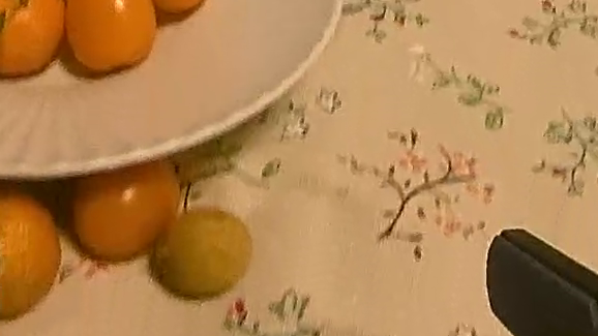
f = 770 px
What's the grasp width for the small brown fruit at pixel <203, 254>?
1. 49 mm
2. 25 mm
2
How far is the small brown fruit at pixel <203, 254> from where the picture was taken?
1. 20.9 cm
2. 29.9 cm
1
